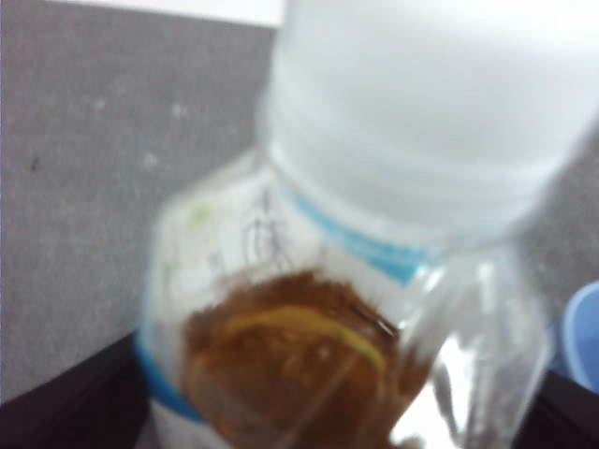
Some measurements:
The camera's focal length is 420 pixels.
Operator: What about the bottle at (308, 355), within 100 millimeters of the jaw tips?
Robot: yes
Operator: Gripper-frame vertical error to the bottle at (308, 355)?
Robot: 43 millimeters down
